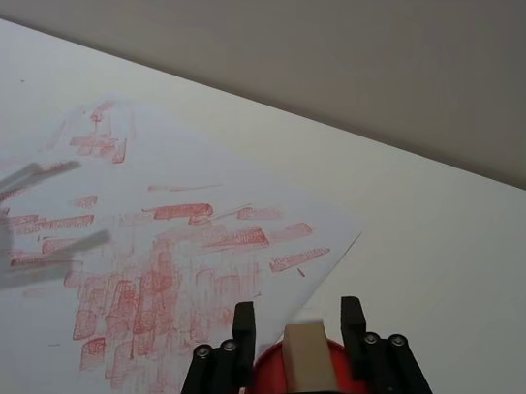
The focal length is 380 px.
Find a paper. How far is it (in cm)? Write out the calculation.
Pixel: (160, 229)
Opposite edges: (7, 365), (229, 153)
Size in the image = sqrt((229 - 7)^2 + (365 - 153)^2) = 307 px
True size: about 20.3 cm
Depth = focal length * true size / size in the image = 380 * 20.3 / 307 = 25.1 cm
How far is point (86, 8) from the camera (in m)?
0.419
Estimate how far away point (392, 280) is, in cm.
24.1
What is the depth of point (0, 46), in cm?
43.5
